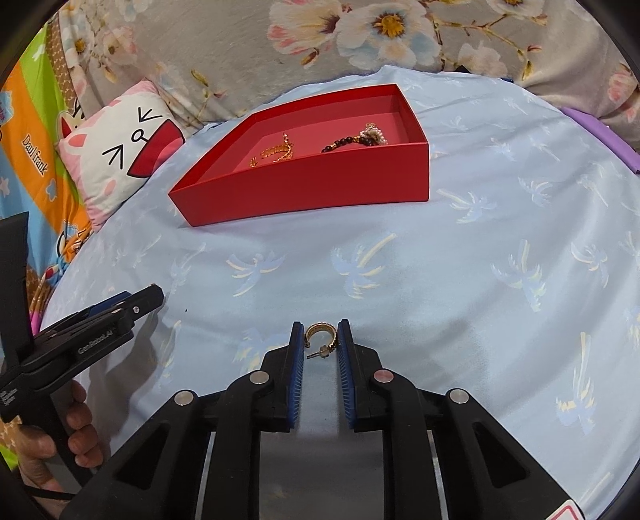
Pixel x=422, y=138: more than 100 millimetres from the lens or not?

yes

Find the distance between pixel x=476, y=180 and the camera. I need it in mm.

Somewhere near 177 millimetres.

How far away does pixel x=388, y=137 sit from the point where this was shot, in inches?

The depth is 10.3 inches.

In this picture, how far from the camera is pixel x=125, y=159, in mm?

Approximately 422 millimetres.

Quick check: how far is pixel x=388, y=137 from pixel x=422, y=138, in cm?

About 12.7 centimetres, straight-line.

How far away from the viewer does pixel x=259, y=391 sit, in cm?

Depth: 7.2 centimetres.

